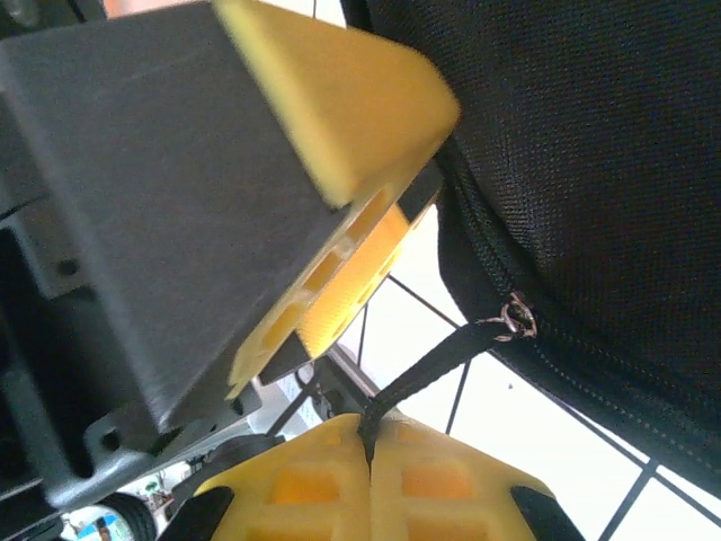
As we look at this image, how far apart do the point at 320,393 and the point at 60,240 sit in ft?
1.206

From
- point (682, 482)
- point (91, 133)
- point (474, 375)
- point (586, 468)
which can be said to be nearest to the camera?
point (91, 133)

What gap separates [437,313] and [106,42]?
0.784ft

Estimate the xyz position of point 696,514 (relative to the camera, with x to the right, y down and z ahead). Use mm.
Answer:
(134, 95, 176)

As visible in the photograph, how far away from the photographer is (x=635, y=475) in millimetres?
193

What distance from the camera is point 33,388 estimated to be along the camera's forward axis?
6.2cm

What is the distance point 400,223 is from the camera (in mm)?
122

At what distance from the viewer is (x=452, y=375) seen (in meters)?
0.279

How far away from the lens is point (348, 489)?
63 millimetres

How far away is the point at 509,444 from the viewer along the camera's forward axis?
25.1 cm

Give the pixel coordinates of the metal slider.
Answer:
[517, 317]

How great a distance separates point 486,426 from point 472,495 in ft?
0.710

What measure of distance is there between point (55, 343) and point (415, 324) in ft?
0.807

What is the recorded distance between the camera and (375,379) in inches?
13.98

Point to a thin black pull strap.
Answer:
[434, 365]

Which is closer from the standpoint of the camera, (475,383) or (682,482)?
(682,482)

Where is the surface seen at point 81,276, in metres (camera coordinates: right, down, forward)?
(-0.042, 0.000, 0.066)

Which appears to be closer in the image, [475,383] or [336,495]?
[336,495]

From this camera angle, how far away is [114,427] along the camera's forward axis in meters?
0.064
